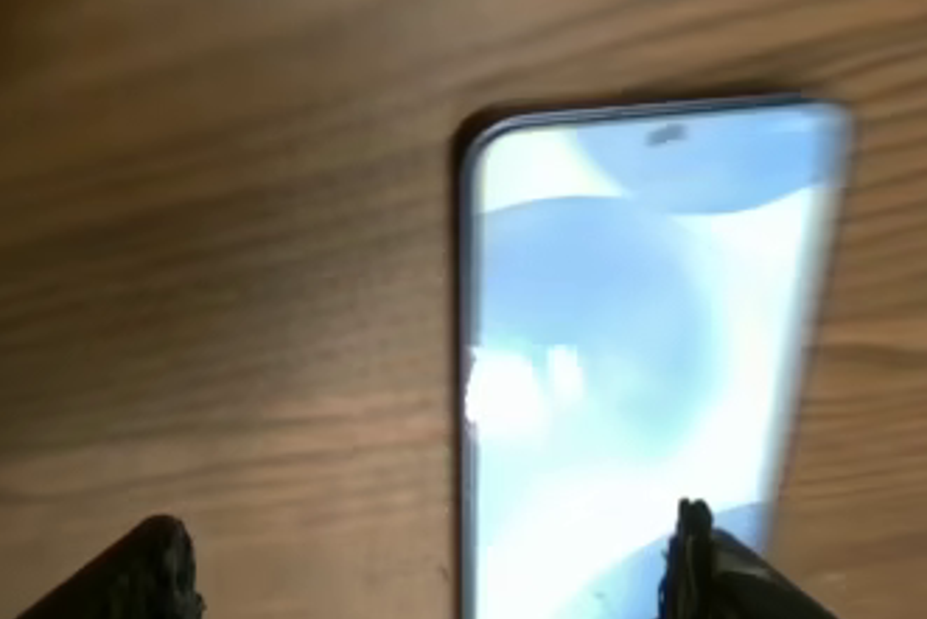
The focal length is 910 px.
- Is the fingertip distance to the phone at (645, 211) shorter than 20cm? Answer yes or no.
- Yes.
